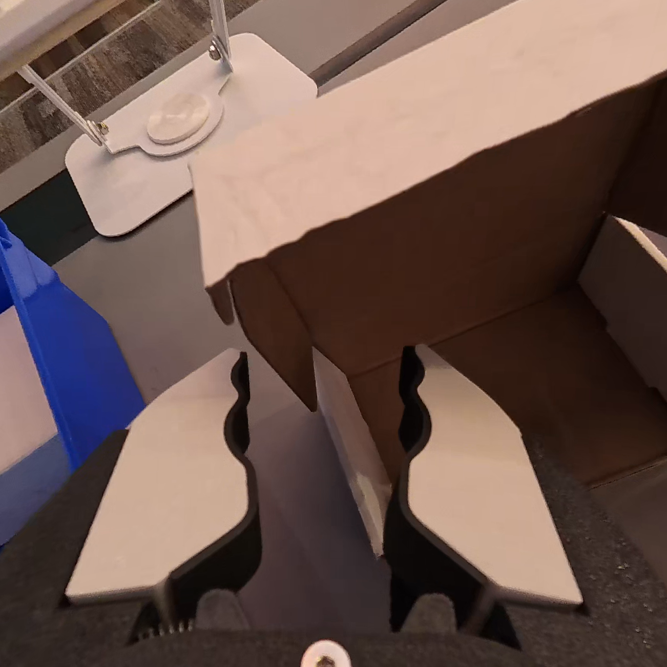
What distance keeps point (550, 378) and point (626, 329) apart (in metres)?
0.041

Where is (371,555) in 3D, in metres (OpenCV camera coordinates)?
(0.019, 0.112, 0.195)

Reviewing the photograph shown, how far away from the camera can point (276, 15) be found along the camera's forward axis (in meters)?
0.460

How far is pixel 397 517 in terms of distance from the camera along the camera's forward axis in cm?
7.3

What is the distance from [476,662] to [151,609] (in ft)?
0.149

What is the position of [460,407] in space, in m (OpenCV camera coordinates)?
(0.031, 0.019, 0.099)

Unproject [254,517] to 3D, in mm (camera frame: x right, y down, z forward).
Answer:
(-14, 33, 70)

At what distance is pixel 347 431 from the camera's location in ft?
0.594

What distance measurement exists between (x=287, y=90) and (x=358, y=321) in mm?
286

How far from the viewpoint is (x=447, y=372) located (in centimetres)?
11.2

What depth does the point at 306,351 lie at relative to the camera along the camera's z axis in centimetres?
16.8

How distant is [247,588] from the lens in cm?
20.0

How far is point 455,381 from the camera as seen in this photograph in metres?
0.109

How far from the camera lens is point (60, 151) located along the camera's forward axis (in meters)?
0.445

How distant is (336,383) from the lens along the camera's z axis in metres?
0.206

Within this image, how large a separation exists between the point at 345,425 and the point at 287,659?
0.456ft
